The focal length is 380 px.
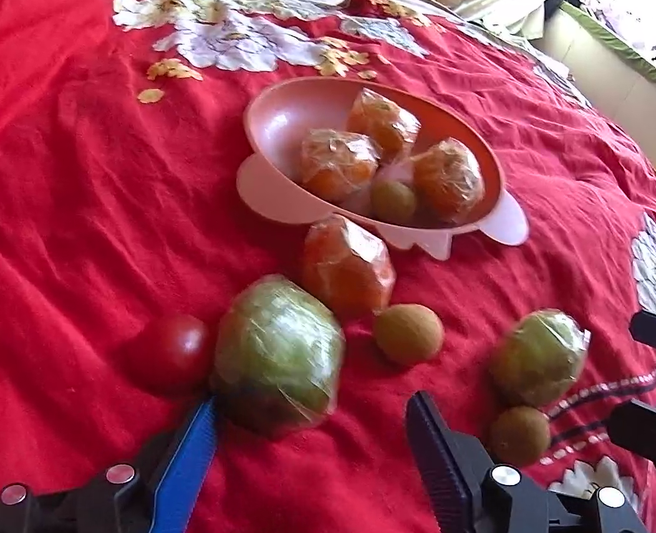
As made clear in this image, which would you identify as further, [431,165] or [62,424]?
[431,165]

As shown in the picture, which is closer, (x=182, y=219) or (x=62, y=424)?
(x=62, y=424)

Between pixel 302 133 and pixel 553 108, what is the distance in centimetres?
33.6

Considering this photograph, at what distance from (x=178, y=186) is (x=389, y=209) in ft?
0.34

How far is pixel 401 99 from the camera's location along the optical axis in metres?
0.25

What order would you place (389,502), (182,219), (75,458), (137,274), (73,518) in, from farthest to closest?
(182,219) → (137,274) → (389,502) → (75,458) → (73,518)

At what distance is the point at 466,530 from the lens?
59 mm

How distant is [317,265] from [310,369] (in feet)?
0.14

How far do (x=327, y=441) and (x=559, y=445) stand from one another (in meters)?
0.11

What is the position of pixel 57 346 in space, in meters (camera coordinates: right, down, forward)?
(-0.094, 0.025, 0.107)

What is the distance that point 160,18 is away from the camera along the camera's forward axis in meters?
0.32

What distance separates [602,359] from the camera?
0.17 meters

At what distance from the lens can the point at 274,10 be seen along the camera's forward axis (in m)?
0.37

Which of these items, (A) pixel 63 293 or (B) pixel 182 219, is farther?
(B) pixel 182 219

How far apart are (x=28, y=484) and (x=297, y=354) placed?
3.77 inches

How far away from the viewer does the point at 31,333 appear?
10.7 cm

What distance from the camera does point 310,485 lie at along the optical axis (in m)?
0.11

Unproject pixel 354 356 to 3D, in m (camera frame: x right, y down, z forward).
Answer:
(0.011, 0.035, 0.147)

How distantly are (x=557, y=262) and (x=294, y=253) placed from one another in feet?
0.51

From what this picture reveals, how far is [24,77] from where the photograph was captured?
0.624 ft

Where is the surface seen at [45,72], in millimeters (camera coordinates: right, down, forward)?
(-216, -162, 212)

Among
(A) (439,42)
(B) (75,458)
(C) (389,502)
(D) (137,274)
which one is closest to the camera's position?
(B) (75,458)

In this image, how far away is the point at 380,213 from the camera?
19.2 cm
